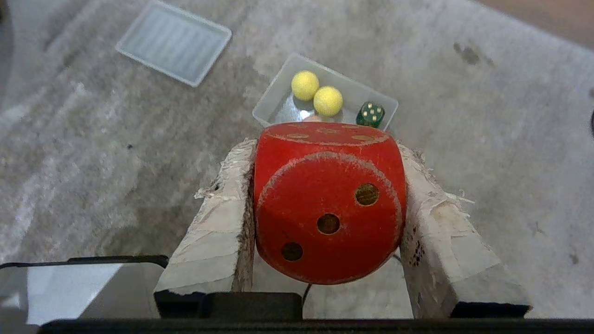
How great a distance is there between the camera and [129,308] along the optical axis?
39.4cm

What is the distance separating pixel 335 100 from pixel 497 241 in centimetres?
45.5

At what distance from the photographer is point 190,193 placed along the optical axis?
2.244ft

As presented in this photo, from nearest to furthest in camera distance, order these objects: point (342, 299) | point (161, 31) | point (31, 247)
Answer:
1. point (342, 299)
2. point (31, 247)
3. point (161, 31)

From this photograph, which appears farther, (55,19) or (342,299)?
(55,19)

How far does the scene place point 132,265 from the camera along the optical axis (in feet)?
1.326

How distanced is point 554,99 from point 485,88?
160 mm

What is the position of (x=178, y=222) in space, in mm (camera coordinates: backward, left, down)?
(-671, 267, 120)

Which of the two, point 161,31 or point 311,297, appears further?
point 161,31

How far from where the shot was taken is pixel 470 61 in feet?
2.396

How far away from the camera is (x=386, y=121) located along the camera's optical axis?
2.107ft

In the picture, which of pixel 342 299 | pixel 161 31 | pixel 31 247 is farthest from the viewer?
pixel 161 31

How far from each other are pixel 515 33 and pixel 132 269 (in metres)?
0.977

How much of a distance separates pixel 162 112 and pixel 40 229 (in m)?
0.388

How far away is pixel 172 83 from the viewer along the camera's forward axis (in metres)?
0.766

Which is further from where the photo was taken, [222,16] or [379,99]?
[222,16]

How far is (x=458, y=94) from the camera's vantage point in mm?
709

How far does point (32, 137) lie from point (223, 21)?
0.576 m

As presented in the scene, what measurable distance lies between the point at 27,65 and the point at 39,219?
444 mm

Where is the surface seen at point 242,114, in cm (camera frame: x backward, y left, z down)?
(-73.0, 13.5, -13.3)

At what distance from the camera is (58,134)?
75.0 centimetres

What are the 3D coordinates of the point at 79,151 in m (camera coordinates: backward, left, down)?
(-0.734, 0.541, -0.044)

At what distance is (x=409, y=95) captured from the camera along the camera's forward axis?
714 mm
